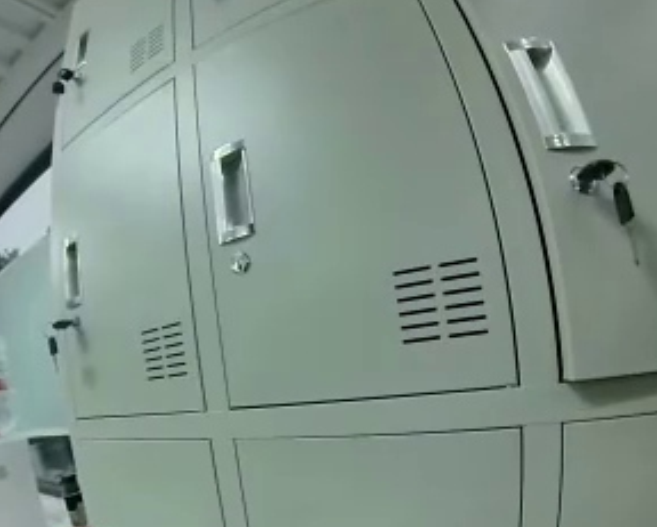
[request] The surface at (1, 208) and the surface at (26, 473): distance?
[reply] roughly 231.7 cm
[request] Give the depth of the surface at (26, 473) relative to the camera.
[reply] roughly 99.4 cm
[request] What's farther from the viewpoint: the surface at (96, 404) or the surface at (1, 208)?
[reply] the surface at (1, 208)
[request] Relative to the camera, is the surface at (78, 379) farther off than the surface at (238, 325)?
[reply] yes
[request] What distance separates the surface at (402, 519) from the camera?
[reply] roughly 23.6 cm
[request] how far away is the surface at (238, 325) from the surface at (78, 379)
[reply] roughly 29.7 cm
